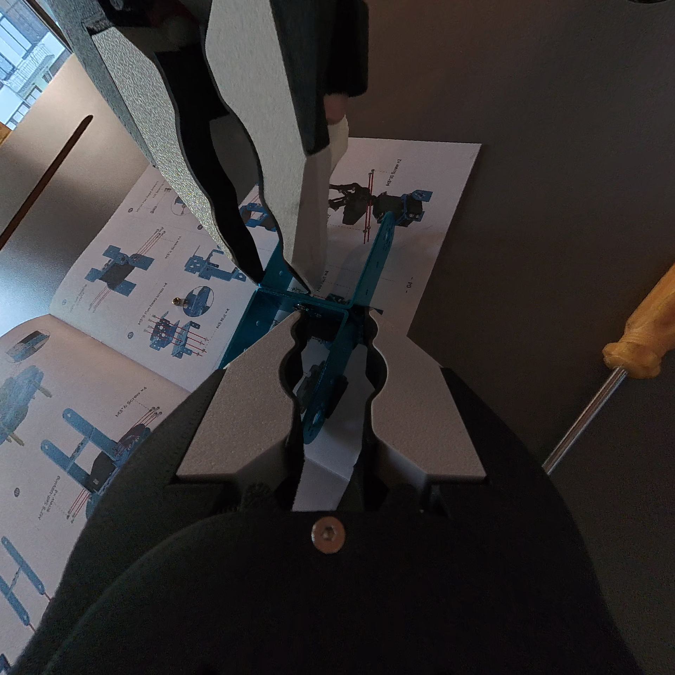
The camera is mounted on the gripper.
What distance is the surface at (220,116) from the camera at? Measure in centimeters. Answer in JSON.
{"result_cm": 11.9}
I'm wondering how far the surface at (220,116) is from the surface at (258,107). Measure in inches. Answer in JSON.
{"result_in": 1.8}
